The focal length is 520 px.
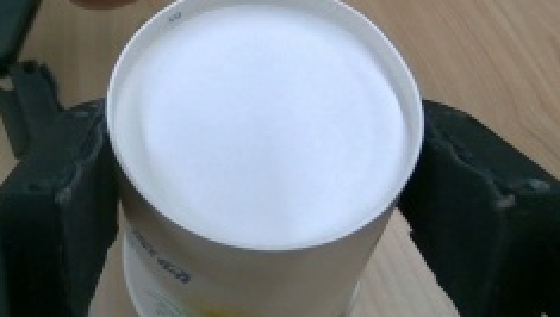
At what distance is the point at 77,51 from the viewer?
0.329m

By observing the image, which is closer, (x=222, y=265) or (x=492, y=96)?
(x=222, y=265)

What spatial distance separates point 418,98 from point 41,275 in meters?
0.064

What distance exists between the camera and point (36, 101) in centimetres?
12.6

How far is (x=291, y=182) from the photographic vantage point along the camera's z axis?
8.4cm

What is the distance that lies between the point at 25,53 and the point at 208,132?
0.301 meters

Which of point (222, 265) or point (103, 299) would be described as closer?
point (222, 265)

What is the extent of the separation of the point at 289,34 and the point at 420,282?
0.540 feet

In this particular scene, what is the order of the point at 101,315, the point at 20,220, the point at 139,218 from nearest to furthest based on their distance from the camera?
the point at 20,220
the point at 139,218
the point at 101,315

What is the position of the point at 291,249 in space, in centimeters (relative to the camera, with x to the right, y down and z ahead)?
(0.1, 1.3, 7.6)

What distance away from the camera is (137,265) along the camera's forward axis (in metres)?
0.111

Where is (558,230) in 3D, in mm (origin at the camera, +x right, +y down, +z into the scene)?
(36, 9, 74)

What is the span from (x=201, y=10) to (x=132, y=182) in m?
0.037

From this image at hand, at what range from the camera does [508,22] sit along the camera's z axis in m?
0.314

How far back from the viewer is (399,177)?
0.085 metres

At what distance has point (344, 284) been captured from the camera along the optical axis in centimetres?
9.8

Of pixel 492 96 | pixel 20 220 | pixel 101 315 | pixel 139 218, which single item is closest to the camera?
pixel 20 220

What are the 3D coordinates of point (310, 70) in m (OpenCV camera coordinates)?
(0.005, -0.016, 0.094)

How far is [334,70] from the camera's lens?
0.094 metres

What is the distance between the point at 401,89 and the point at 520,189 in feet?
0.088

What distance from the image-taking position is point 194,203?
8.1cm

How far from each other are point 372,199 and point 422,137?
1.5cm

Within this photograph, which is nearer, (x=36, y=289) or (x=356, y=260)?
(x=36, y=289)
